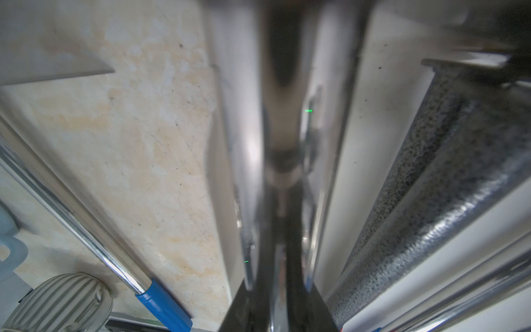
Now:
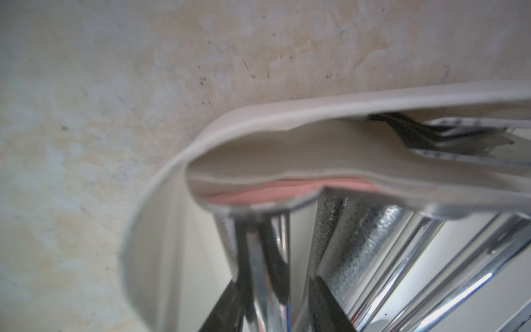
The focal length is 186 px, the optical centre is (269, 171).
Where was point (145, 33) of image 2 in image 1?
out of view
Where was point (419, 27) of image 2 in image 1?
out of view
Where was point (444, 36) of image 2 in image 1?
out of view
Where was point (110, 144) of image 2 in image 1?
[208, 68]
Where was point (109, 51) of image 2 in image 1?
out of view
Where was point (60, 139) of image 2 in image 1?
[174, 56]
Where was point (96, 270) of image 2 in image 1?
[170, 184]
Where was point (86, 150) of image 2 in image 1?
[189, 70]
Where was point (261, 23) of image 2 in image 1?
out of view
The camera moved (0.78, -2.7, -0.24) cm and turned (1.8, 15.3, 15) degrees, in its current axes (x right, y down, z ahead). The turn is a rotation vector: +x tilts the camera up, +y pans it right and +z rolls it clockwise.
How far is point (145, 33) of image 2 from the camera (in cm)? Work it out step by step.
Match in image 1: out of view, so can't triangulate
Depth by eye ≈ 8.7 cm
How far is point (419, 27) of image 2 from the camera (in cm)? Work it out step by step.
Match in image 1: out of view, so can't triangulate
Depth by eye ≈ 10.9 cm
